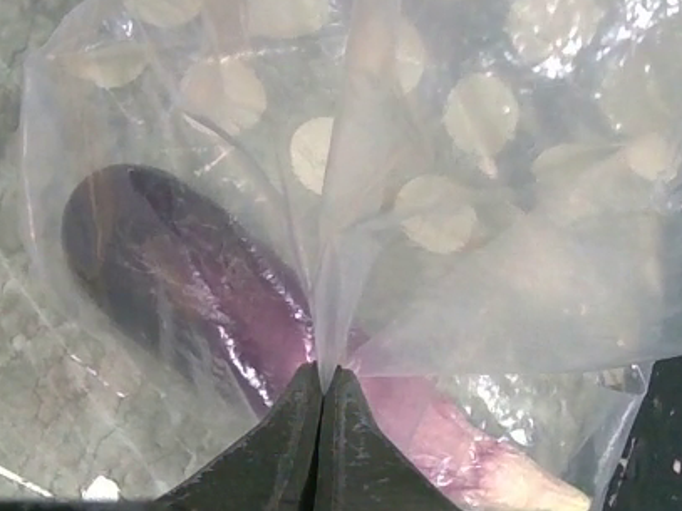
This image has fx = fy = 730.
Q: I'd like to know the distance between the point at (x=635, y=510) and the point at (x=510, y=109). (in centimeters) No need to be exact. Tell me briefly.
A: From the point at (x=635, y=510) to the point at (x=510, y=109) it is 14 cm.
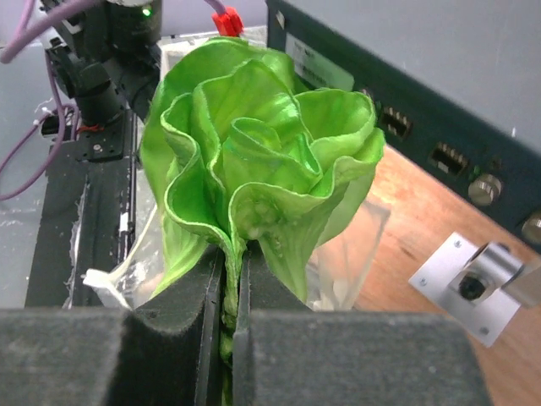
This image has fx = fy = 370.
Q: I'd like to know the distance between the point at (x=189, y=281) and the point at (x=352, y=75). (in centimeters) No need to be exact. Tell me briefly.
A: From the point at (x=189, y=281) to the point at (x=352, y=75) it is 13 cm.
